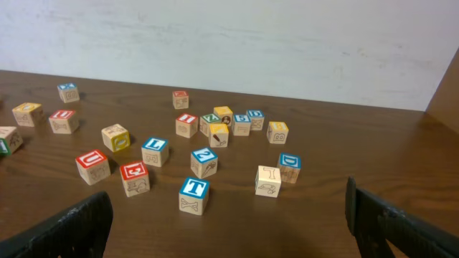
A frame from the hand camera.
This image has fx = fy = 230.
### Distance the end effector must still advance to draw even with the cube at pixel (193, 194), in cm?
14.4 centimetres more.

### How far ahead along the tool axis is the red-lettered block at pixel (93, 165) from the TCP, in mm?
178 millimetres.

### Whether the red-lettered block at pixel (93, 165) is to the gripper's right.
no

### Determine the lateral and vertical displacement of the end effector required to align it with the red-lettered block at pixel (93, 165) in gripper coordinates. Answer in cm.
It's 17.3 centimetres to the left and 9.7 centimetres down in the gripper's frame.

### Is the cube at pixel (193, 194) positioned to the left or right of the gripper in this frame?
Pretty sure it's left.

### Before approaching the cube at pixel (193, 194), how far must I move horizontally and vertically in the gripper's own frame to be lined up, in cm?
To line the gripper up with the cube at pixel (193, 194) in its own frame, it should move 4.0 centimetres to the left and 11.4 centimetres down.

